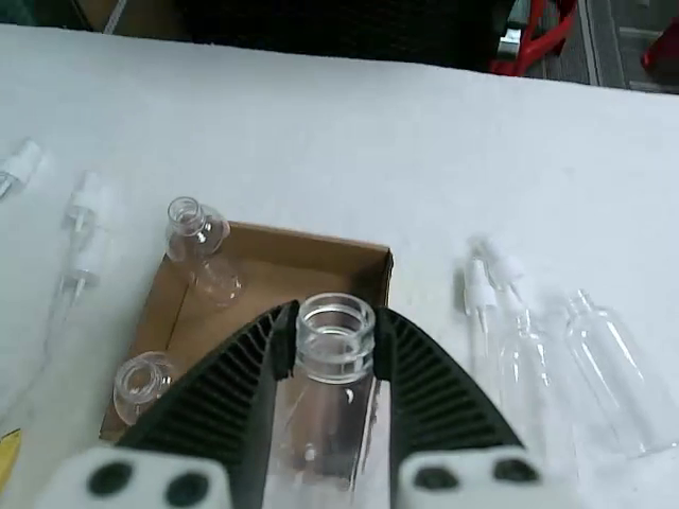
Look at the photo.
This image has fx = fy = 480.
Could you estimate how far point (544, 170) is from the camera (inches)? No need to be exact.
17 in
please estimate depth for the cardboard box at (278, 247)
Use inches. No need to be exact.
14 in
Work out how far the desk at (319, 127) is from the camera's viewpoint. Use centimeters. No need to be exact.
43 cm
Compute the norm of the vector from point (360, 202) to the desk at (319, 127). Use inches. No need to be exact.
3 in
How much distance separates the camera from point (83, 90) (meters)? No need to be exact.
0.44 m
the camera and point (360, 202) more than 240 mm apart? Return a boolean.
true
